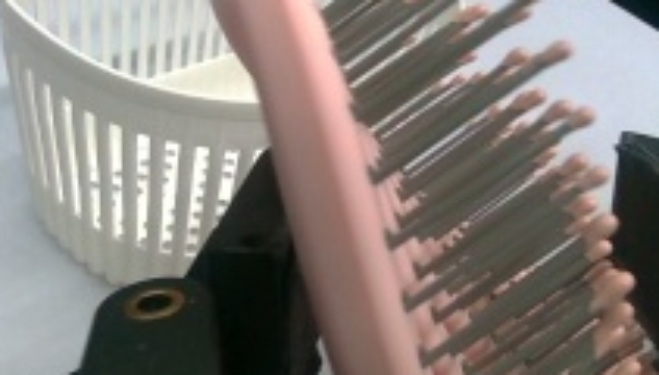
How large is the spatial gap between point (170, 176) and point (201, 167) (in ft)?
0.04

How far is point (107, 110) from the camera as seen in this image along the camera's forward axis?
19.4 cm

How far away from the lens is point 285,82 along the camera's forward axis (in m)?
0.07

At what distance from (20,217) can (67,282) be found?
0.118 feet

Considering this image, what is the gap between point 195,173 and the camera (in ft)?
0.68

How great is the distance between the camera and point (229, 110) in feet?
0.61

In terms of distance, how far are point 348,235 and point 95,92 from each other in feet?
0.47

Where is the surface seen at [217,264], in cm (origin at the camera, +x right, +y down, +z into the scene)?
(-1.2, 0.8, 7.7)

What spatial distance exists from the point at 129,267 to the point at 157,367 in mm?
189

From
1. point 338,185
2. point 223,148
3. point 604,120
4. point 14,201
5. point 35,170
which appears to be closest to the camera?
point 338,185

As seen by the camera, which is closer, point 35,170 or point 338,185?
point 338,185

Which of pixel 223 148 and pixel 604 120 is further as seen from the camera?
pixel 604 120

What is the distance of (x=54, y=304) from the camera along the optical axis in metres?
0.25

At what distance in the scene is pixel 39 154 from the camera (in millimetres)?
231

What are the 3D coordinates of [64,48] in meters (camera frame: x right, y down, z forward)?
(-0.070, -0.037, 0.188)

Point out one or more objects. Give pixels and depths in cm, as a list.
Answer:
- basket [113, 110]: 19.3 cm

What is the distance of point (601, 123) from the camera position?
0.40 metres

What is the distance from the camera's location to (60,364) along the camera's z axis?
0.24 meters
